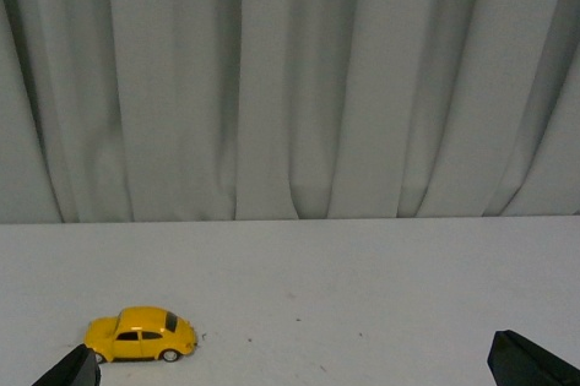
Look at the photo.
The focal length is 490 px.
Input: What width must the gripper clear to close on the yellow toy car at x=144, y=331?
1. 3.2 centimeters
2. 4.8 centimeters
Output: 2.
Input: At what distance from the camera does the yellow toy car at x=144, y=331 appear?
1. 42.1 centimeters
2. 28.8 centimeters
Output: 1.
